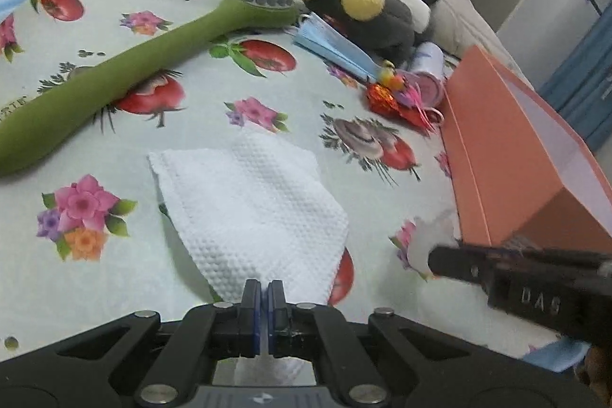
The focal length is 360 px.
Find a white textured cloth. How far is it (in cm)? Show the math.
Pixel: (250, 208)
Opposite edges: (185, 247), (330, 194)
Size in pixels = √((330 - 185)² + (247 - 194)²) = 154 px
True size ≈ 9.5 cm
Distance from the camera = focal length × true size / size in pixels = 360 × 9.5 / 154 = 22.2 cm
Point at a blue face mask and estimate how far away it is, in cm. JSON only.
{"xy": [316, 35], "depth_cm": 42.5}
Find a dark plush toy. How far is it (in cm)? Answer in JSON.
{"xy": [374, 20], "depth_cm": 41.4}
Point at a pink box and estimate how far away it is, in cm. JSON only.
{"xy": [527, 180], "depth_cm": 24.8}
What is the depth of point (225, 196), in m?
0.212
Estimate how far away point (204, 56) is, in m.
0.340
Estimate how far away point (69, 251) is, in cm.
17.8
